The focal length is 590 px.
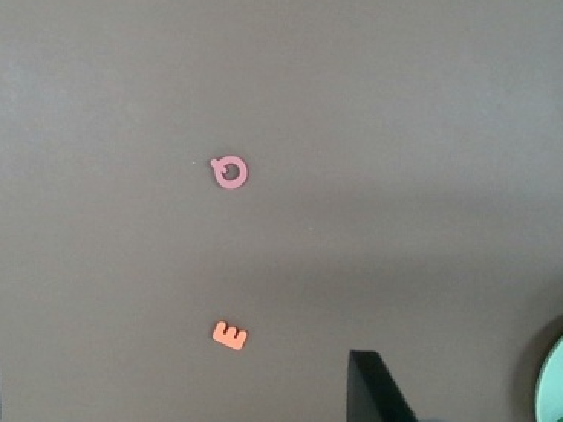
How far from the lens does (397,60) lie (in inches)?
24.37

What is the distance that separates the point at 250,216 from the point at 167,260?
9.6 centimetres

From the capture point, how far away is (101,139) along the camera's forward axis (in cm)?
57.9

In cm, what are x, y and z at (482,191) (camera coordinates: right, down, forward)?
(20.8, -2.2, 64.8)

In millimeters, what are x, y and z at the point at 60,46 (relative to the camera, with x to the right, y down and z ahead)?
(-221, -165, 562)

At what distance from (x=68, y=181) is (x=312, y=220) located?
25.3cm

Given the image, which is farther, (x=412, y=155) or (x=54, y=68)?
(x=412, y=155)

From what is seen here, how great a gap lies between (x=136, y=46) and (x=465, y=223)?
387 millimetres

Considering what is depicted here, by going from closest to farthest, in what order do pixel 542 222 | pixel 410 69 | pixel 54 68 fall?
pixel 54 68 < pixel 410 69 < pixel 542 222

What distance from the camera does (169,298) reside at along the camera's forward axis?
0.61 meters

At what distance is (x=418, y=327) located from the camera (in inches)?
25.68

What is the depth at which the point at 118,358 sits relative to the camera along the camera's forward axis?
606mm

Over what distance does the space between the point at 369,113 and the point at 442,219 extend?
0.14m

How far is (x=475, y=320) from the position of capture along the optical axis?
66.1 cm

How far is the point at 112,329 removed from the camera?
1.973 feet

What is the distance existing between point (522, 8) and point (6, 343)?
636 millimetres

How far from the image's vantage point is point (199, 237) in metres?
0.60

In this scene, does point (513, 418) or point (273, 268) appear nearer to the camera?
point (273, 268)

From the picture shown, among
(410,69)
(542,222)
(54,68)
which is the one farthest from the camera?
(542,222)

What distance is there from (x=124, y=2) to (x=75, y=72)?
0.284 ft

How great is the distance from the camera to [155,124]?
586 mm

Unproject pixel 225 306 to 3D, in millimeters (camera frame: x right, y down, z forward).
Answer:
(-59, 97, 617)
